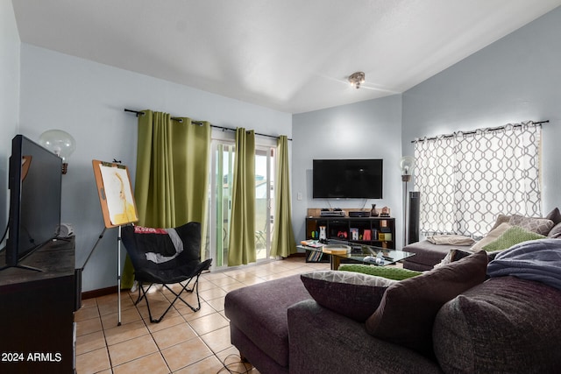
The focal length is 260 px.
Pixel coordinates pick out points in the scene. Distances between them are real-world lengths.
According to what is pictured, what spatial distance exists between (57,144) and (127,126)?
0.84 m

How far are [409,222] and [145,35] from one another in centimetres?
422

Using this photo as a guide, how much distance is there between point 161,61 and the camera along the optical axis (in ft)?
9.74

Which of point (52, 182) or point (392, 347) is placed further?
point (52, 182)

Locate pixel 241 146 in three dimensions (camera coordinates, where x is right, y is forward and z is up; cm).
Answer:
(-60, 400, 63)

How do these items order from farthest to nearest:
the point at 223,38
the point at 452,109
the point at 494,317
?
the point at 452,109
the point at 223,38
the point at 494,317

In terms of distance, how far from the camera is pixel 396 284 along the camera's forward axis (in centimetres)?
88

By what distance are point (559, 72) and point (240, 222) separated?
437cm

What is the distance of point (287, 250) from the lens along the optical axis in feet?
15.0

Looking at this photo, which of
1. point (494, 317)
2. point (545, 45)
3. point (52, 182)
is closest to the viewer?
point (494, 317)

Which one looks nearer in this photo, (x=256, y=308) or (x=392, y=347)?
(x=392, y=347)

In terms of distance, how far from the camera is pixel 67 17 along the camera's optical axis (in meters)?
2.25

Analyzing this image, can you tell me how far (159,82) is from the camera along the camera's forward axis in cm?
338

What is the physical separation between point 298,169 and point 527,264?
3.91m

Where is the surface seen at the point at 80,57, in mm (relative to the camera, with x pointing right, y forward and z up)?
(-2212, 2852, 1433)

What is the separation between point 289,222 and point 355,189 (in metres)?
1.32

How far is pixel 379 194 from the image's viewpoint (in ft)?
15.1

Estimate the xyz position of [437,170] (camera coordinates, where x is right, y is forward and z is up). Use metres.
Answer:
(2.47, 4.05, 0.26)

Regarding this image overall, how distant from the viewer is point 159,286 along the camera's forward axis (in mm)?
3223

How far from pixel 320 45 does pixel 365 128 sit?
2268 mm

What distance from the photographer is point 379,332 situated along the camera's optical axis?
0.90 m

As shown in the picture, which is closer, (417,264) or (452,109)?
(417,264)

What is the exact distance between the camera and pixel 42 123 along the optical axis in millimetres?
2664
